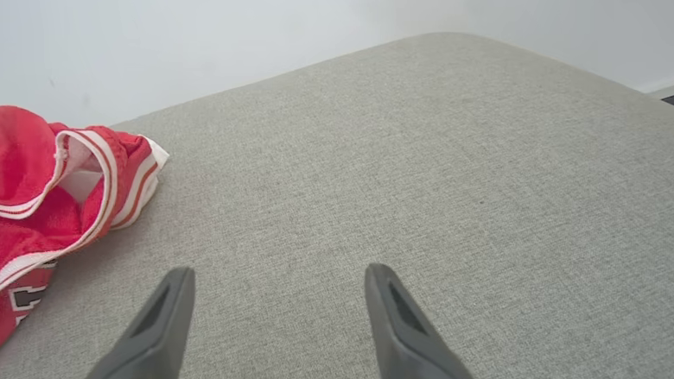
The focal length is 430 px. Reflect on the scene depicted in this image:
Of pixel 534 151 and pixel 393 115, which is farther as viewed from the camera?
pixel 393 115

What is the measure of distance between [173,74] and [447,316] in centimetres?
57.2

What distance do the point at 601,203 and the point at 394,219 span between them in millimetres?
106

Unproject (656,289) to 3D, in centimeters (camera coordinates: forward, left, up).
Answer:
(19.0, -13.9, -4.4)

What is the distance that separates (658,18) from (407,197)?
817 mm

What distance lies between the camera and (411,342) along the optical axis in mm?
84

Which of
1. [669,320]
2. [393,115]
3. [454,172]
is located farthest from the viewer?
[393,115]

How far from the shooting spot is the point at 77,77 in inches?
23.32

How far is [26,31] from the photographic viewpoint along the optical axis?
55.3cm

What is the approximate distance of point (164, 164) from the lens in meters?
0.326

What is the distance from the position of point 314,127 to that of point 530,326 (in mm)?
219

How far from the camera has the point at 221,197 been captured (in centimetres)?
27.6

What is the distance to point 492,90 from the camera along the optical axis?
0.359 meters

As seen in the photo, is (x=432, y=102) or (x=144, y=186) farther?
(x=432, y=102)

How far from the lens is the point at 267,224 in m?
0.247

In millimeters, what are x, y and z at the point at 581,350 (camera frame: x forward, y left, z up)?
(171, -100, -65)

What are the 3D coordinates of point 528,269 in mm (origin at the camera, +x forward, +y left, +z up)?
(204, -90, -38)

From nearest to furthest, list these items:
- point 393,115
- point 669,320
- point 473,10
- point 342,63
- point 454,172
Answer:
point 669,320, point 454,172, point 393,115, point 342,63, point 473,10

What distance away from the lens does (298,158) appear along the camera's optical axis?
0.303 m

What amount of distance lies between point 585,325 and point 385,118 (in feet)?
0.672

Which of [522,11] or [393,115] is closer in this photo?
[393,115]

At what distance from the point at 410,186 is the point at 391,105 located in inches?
4.53

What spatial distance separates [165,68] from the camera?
2.049ft
